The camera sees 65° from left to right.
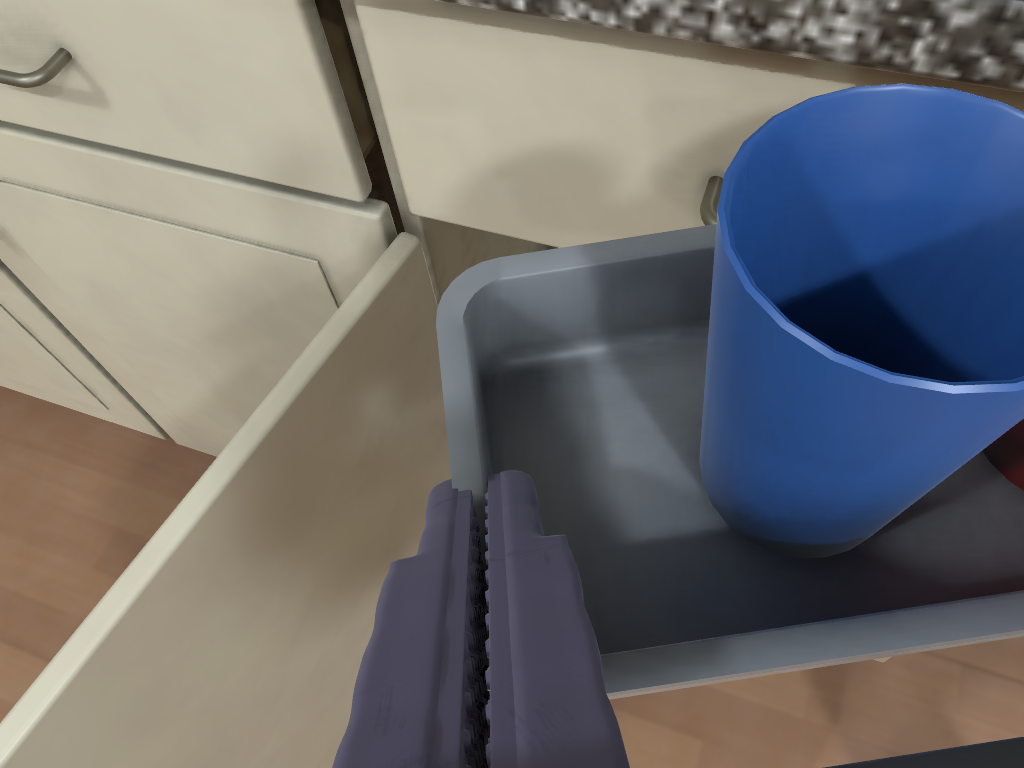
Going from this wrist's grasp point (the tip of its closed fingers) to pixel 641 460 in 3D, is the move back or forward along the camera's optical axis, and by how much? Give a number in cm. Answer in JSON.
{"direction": "forward", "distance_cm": 3.3}

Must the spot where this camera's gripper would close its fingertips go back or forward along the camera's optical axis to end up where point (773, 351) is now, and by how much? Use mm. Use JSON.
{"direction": "back", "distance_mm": 64}

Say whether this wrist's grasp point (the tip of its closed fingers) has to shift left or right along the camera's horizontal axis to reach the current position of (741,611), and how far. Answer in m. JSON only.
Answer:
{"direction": "right", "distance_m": 0.067}

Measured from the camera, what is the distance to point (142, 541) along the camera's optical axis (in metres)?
1.161

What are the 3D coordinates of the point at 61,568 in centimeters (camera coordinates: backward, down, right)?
(-114.9, 26.3, -64.2)

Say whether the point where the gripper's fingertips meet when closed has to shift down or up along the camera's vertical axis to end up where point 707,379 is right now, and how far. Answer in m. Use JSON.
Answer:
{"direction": "up", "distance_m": 0.036}

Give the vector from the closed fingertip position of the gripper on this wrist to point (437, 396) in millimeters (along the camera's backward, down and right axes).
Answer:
(-415, -25, -51)

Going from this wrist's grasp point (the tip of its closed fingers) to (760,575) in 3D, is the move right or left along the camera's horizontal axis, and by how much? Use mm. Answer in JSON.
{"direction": "right", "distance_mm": 74}

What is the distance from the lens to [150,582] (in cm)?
39.9

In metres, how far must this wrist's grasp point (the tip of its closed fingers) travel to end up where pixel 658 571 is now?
0.052

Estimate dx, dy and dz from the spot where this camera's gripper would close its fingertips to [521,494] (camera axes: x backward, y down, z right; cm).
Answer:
(2.1, -0.9, 0.9)

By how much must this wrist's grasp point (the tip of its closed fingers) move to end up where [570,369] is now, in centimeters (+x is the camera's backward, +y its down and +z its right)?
(-5.1, -3.9, 2.5)

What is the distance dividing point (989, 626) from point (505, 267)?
0.473 ft

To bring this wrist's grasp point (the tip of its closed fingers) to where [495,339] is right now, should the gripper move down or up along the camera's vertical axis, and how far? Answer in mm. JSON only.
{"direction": "up", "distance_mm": 48}

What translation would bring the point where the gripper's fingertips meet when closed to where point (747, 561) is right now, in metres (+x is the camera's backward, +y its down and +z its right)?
(-0.015, 0.014, 0.071)

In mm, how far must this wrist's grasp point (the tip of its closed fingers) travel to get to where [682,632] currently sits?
60

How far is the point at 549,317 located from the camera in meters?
0.244

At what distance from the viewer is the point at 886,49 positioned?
281 millimetres

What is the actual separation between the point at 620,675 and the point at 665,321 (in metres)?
0.120

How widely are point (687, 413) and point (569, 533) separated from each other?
0.053 metres
